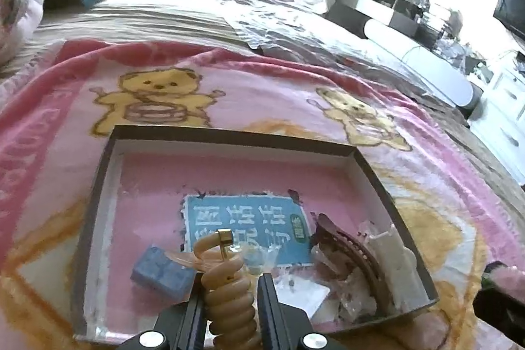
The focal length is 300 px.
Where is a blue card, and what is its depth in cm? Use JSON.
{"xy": [260, 219], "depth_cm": 28.9}
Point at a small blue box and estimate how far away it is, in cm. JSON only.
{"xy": [154, 271], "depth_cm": 20.6}
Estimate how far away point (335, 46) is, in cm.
92.1
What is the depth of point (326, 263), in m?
0.251
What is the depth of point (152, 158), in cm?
31.7
